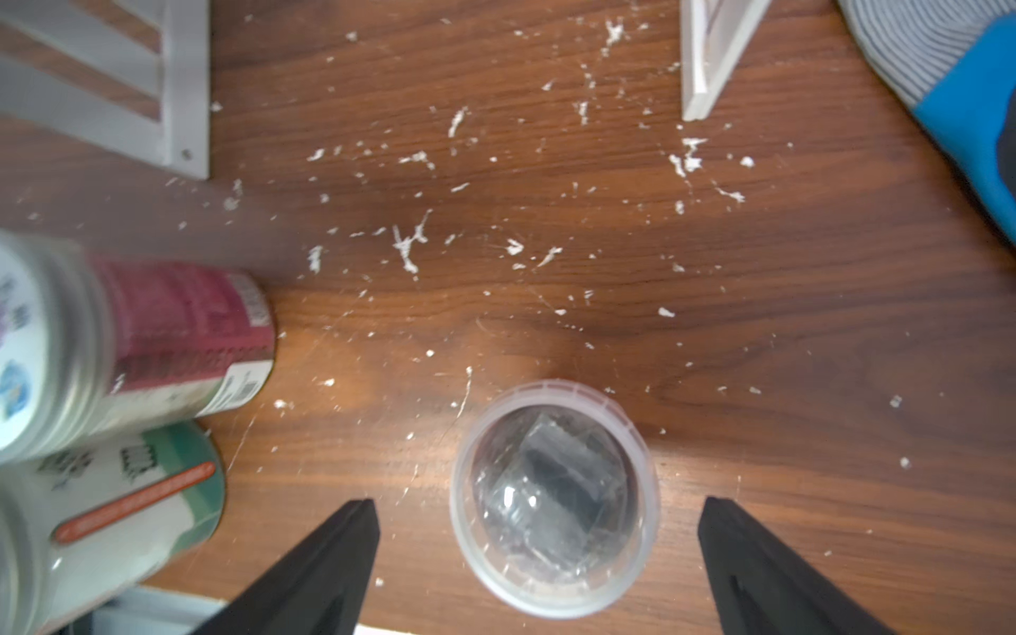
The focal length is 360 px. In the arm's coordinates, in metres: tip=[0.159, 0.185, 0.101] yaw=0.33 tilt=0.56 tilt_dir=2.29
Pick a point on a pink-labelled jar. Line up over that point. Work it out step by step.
Pink-labelled jar: pixel (135, 345)
Where the gripper would land: (577, 437)
Error right in the image ≈ -0.179 m
Error up in the image ≈ 0.041 m
Image right, in the arm's axes = (cos(yaw), sin(yaw)) = (cos(0.33), sin(0.33)) = (0.946, 0.324)
Image up, in the arm's axes = (-sin(yaw), cos(yaw)) = (-0.324, 0.946)
Move = error right · image right + error up · image up = -0.179 · (0.946, 0.324) + 0.041 · (-0.324, 0.946) = (-0.183, -0.019) m
Goal = tip + move = (0.159, 0.185) + (-0.183, -0.019) = (-0.024, 0.166) m
Distance to move = √((-0.183)² + (-0.019)²) = 0.184 m
Lined up before moving (within 0.02 m)? 0.184 ≥ 0.02, so no
